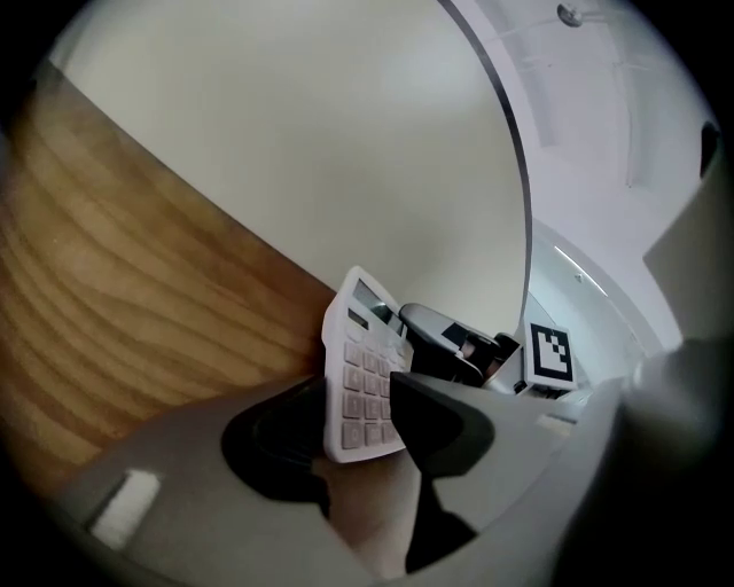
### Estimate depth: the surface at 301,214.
I'd estimate 0.138 m.

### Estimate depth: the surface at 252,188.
I'd estimate 0.113 m.

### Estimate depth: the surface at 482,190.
I'd estimate 0.145 m.

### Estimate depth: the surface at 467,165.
I'd estimate 0.126 m.

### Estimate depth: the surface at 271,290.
I'd estimate 0.131 m.

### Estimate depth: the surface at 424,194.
I'd estimate 0.143 m.

